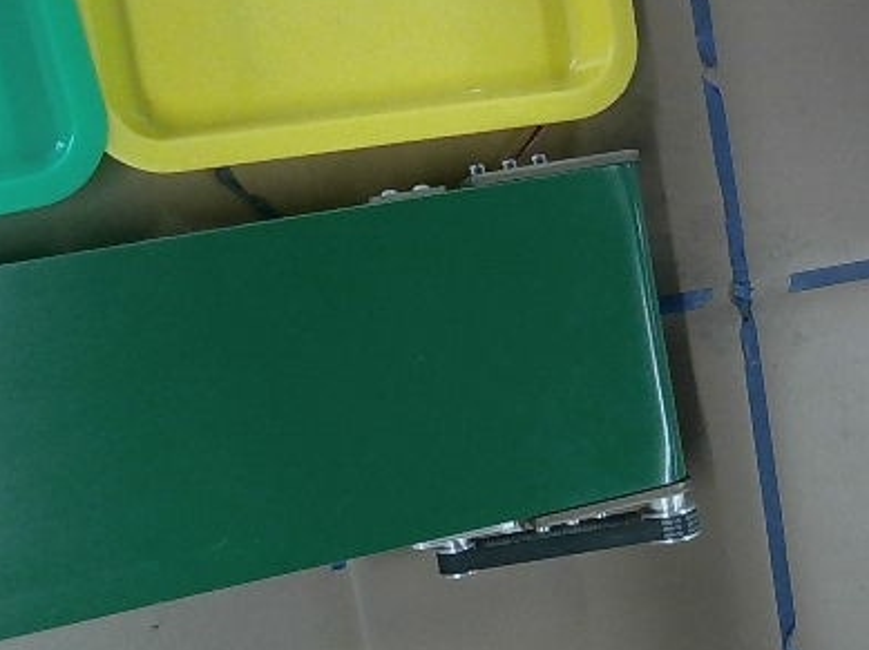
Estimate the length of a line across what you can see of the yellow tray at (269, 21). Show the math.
True size ≈ 25.3 cm
Edge pixels: (86, 26), (633, 26)
Apparent size = 633 - 86 = 547 px
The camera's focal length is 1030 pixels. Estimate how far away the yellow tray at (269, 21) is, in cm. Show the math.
Depth = focal length × true size / apparent size = 1030 × 25.3 / 547 = 47.6 cm
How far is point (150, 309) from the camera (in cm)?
42.4
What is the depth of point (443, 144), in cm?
51.6
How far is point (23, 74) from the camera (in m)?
0.467
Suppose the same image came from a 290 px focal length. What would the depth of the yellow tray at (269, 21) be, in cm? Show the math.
Depth = focal length × true size / apparent size = 290 × 25.3 / 547 = 13.4 cm
